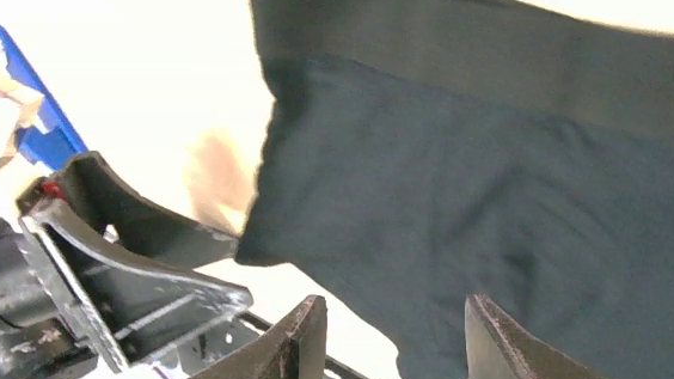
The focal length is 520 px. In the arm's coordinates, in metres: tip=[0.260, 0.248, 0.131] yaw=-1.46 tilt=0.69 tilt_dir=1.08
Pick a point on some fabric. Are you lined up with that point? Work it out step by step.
Fabric: pixel (632, 182)
Where the gripper would land if it went straight down: (546, 175)
Offset right in the picture ≈ 0.037 m
Offset up in the picture ≈ 0.005 m
Picture right, in the arm's axes = (cos(yaw), sin(yaw)) = (cos(-1.46), sin(-1.46)) = (0.111, -0.994)
Picture up, in the arm's axes = (-sin(yaw), cos(yaw)) = (0.994, 0.111)
Move = offset right × picture right + offset up × picture up = 0.037 × (0.111, -0.994) + 0.005 × (0.994, 0.111) = (0.009, -0.036) m
Goal = tip + move = (0.260, 0.248) + (0.009, -0.036) = (0.269, 0.212) m
Length of the move = √(0.009² + (-0.036)²) = 0.037 m
Lined up (within 0.02 m)? 0.037 ≥ 0.02, so no
